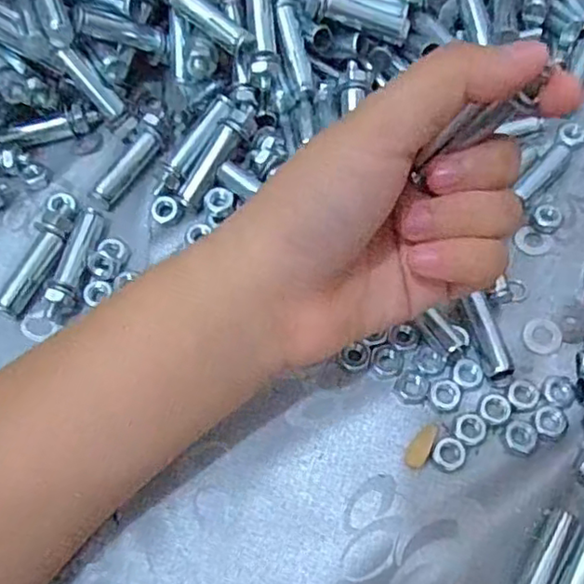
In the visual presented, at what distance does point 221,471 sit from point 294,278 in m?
0.10

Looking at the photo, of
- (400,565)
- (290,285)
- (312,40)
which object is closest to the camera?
(290,285)

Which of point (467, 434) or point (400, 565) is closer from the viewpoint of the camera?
point (400, 565)

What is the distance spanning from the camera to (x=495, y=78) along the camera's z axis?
18.2 centimetres

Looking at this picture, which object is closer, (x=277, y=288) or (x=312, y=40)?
(x=277, y=288)

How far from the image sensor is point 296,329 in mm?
197

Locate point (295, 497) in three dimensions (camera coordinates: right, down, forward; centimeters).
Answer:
(0.1, 8.1, 24.5)

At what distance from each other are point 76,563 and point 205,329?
4.35 inches

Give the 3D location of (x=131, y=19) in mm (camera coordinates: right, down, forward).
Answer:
(-77, -130, 314)

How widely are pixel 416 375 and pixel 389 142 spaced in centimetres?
11.7

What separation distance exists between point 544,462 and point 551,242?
0.343 ft

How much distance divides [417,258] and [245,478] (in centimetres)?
11.2

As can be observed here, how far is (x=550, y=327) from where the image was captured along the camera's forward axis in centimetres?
27.5

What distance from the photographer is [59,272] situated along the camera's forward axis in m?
0.28

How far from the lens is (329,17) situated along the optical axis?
0.31 meters

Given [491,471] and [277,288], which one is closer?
[277,288]

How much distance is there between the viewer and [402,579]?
0.22m

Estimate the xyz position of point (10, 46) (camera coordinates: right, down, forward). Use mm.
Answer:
(-132, -114, 305)

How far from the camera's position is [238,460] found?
251 mm

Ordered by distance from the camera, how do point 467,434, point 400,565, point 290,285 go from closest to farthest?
point 290,285
point 400,565
point 467,434

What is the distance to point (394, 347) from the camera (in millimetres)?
269

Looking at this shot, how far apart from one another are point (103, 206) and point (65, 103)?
0.06 m

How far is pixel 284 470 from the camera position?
25.0 centimetres
